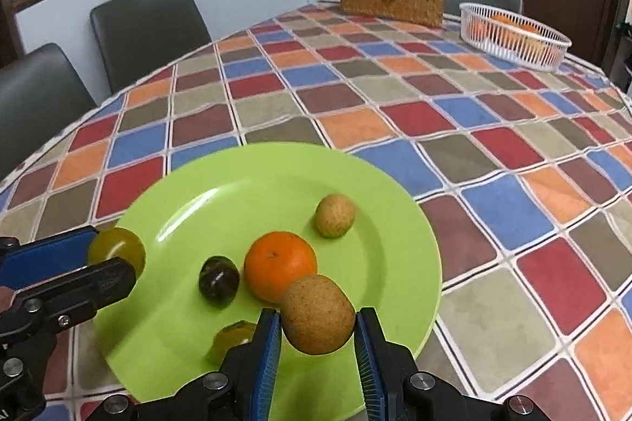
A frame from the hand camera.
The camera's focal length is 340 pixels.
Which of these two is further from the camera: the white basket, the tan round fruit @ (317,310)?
white basket
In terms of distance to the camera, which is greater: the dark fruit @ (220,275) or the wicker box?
wicker box
